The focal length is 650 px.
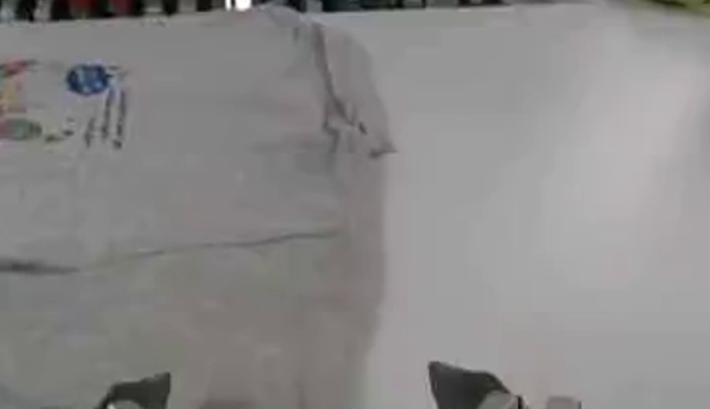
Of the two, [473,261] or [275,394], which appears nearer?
[275,394]

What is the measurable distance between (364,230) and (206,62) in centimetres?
23.7

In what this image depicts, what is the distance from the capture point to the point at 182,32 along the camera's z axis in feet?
1.855

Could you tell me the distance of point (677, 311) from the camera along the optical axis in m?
0.325

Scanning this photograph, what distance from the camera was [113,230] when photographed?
0.323 meters

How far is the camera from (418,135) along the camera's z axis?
17.73 inches

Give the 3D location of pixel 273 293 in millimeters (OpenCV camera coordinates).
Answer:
(-39, 42, 299)

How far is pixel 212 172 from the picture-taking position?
1.244ft

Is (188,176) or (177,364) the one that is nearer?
(177,364)

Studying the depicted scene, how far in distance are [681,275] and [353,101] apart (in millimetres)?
240

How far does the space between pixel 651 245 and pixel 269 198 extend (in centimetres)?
20.9

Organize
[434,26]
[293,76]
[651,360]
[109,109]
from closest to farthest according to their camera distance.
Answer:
[651,360] → [109,109] → [293,76] → [434,26]

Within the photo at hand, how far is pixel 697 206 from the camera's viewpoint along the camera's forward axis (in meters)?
0.403

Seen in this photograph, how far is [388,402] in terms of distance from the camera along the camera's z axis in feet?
0.881

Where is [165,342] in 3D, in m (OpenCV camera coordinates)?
(-0.080, 0.058, 0.260)

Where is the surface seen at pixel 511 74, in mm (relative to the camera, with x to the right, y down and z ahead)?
(124, -105, 548)

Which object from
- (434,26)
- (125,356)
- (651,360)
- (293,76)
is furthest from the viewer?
(434,26)

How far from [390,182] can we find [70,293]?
199mm

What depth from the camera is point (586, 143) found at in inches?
18.05

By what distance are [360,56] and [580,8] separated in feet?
0.936

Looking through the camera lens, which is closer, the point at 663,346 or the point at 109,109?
the point at 663,346

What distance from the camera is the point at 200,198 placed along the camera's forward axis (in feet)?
1.167

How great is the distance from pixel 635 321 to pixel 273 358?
0.175 meters
